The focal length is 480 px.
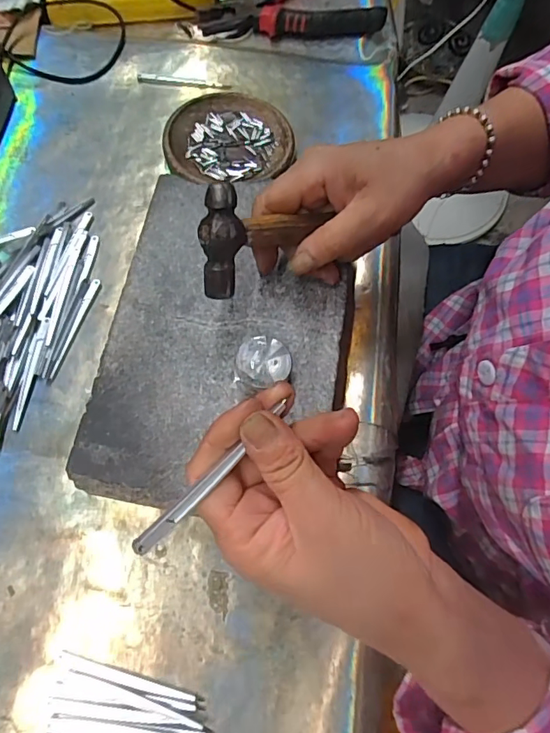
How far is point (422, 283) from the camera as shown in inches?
18.75

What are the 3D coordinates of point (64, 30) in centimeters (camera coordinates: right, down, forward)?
(-22.3, -35.3, 48.5)

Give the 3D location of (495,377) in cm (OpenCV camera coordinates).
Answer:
(12.6, 0.7, 28.9)

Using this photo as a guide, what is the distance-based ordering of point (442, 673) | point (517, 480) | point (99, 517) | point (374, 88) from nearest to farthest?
point (442, 673), point (517, 480), point (99, 517), point (374, 88)

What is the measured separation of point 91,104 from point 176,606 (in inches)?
17.80

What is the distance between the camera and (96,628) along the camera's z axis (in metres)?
0.300

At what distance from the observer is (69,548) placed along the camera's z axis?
315mm

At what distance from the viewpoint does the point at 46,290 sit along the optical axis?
36.8 cm

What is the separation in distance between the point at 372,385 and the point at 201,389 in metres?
0.141

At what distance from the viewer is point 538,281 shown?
277mm

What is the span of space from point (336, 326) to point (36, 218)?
0.914 feet

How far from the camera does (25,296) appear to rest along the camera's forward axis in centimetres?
36.4

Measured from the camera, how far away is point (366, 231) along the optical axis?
29.7 cm

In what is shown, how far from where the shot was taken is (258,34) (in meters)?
0.513

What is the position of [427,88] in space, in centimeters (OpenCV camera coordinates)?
(36.0, -67.0, 119.2)

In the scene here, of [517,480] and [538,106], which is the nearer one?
[517,480]

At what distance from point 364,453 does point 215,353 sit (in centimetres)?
13.1

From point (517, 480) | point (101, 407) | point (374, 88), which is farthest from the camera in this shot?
point (374, 88)

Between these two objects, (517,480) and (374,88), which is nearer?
(517,480)

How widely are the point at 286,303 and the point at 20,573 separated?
0.255 metres

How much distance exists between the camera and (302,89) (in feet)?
1.560

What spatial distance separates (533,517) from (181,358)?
21.4 cm

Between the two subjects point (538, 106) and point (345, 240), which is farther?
point (538, 106)
